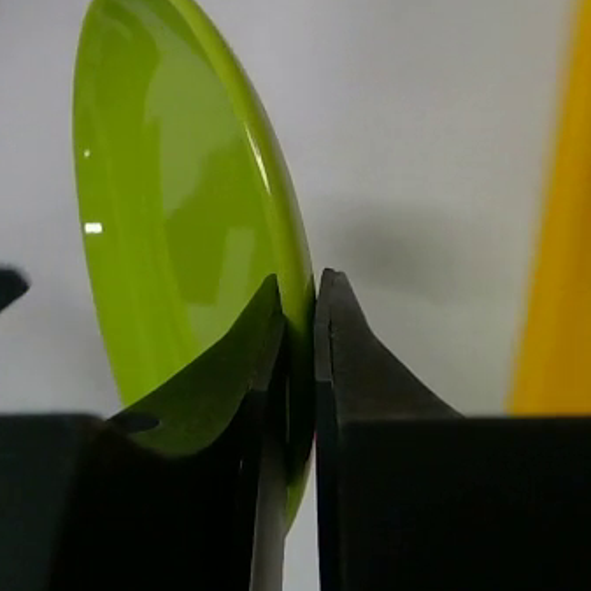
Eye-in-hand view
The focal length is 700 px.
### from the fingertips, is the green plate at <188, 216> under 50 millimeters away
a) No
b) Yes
a

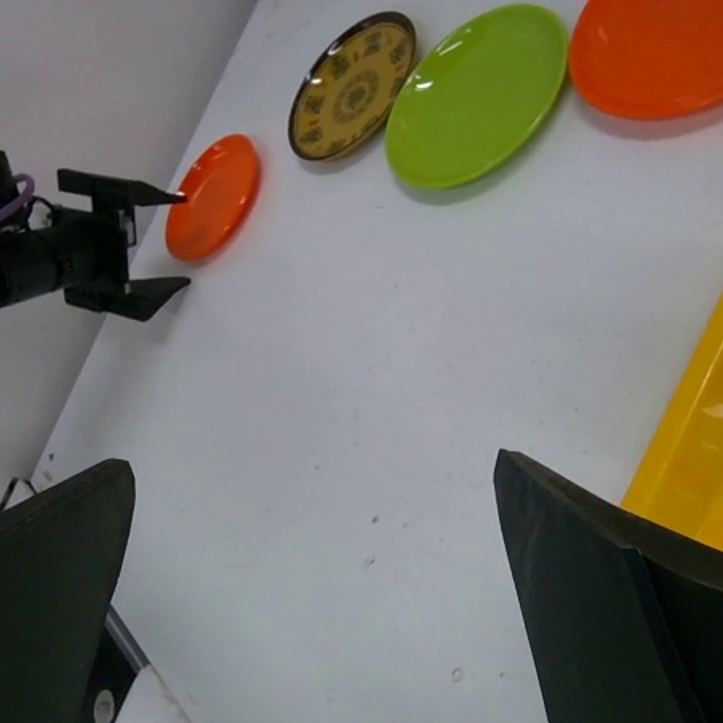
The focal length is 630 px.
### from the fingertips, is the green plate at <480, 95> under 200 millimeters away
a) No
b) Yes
a

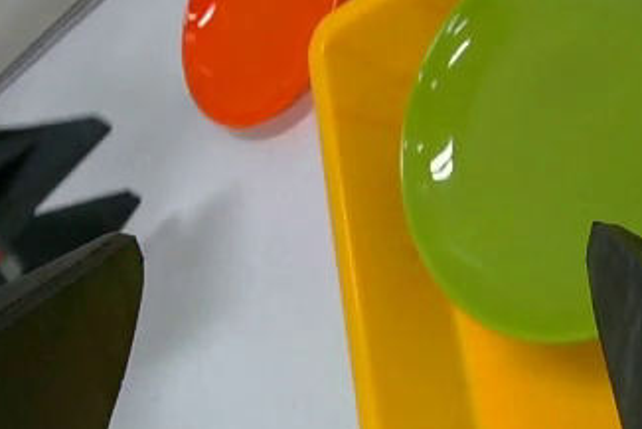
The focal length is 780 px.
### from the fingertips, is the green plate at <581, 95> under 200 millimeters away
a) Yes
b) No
a

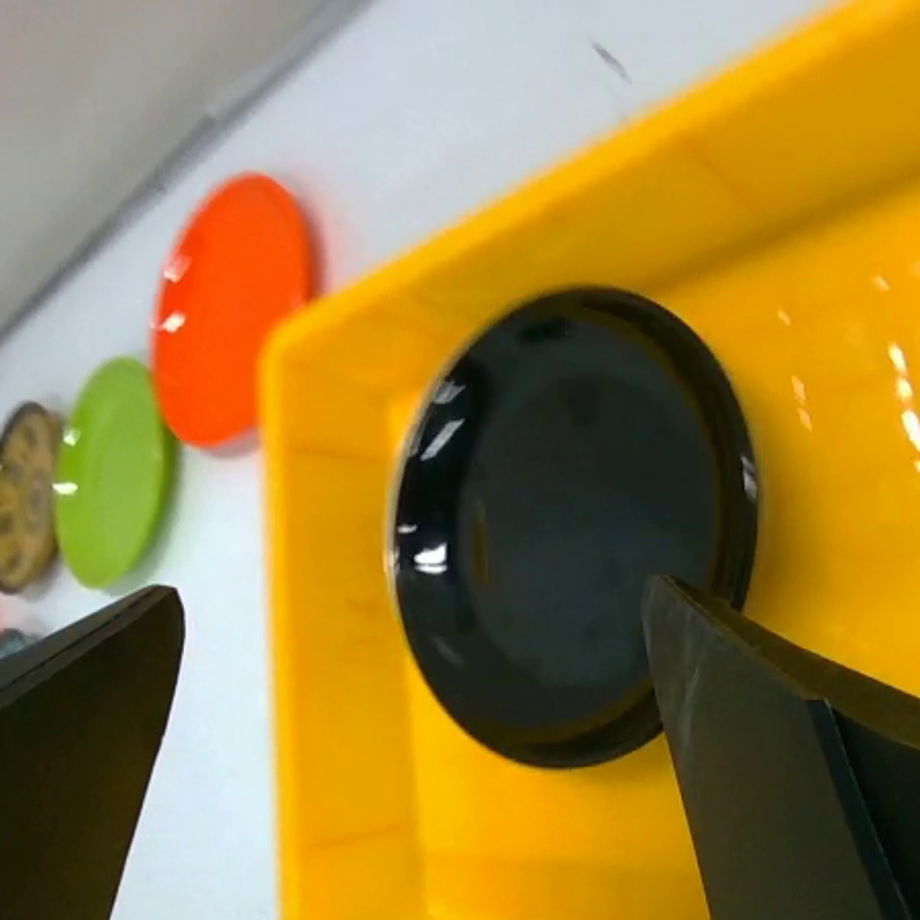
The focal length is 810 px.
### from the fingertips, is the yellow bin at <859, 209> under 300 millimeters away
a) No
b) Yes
b

